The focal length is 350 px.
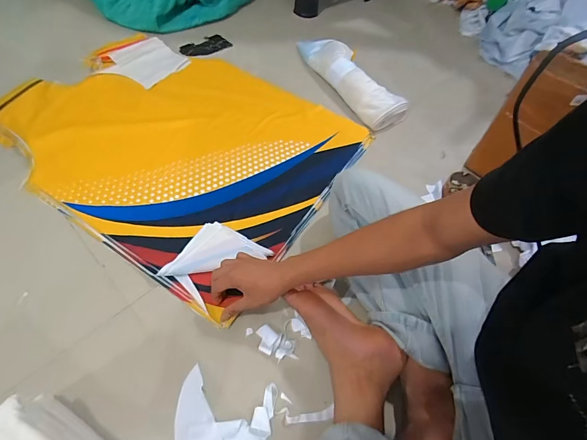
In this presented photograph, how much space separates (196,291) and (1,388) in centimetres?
30.0

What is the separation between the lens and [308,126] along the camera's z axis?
906 millimetres

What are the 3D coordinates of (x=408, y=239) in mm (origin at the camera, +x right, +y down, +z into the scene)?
(150, 25, 456)

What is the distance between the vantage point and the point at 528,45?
44.55 inches

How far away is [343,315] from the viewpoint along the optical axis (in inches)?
23.67

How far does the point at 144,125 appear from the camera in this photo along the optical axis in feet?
2.79

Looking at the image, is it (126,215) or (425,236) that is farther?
(126,215)

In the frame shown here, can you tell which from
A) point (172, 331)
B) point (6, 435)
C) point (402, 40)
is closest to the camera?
point (6, 435)

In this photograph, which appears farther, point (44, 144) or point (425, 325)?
point (44, 144)

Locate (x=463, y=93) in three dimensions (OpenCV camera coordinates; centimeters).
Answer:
(58.1, -43.1, 114.8)

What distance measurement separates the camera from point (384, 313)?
58.0cm

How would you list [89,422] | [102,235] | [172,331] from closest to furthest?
[89,422] → [172,331] → [102,235]

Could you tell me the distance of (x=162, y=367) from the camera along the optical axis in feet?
1.91

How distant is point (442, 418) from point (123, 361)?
48.7cm

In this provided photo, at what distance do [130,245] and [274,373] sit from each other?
0.35m

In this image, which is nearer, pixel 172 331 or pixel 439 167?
pixel 172 331

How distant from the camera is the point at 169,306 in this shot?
2.059ft

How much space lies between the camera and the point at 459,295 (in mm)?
529

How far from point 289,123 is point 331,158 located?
0.16 metres

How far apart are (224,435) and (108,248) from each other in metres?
0.38

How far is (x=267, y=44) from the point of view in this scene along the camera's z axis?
1.10 metres

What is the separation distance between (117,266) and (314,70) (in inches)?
29.92

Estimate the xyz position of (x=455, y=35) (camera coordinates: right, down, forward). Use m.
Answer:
(0.626, -0.715, 1.288)
